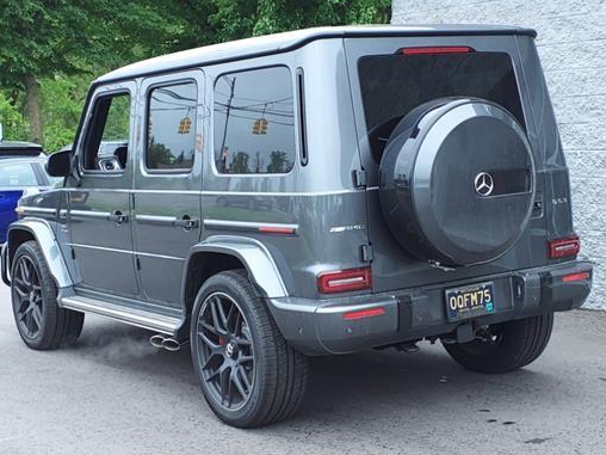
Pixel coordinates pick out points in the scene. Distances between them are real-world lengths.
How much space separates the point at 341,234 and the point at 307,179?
32 centimetres

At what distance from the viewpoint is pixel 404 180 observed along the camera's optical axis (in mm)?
4356

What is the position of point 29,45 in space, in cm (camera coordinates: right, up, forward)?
(-682, 452, 2285)

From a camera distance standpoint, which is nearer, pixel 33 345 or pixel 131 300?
pixel 131 300

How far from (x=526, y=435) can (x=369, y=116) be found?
5.87 feet

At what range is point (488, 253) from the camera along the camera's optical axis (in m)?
4.61

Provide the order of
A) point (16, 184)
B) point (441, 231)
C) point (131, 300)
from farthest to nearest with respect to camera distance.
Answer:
point (16, 184)
point (131, 300)
point (441, 231)

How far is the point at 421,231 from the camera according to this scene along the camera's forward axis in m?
4.40

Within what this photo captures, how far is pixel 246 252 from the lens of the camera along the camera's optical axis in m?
4.77

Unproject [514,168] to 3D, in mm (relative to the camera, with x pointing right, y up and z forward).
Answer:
(1076, 297, 4675)

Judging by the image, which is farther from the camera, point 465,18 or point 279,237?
point 465,18

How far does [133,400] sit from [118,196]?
134 centimetres

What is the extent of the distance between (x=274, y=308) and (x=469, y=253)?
100 cm

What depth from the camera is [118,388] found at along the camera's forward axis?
5.94 m

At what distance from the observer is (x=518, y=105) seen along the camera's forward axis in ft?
16.8

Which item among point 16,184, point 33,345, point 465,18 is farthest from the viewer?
point 16,184

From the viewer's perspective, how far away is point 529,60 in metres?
5.19

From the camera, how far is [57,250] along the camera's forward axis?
686 cm

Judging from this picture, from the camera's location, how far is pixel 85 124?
6.56 metres

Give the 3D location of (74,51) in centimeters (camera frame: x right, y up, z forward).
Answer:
(-608, 466, 2440)

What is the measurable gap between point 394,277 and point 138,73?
2365 mm

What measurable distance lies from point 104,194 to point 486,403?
2847 millimetres
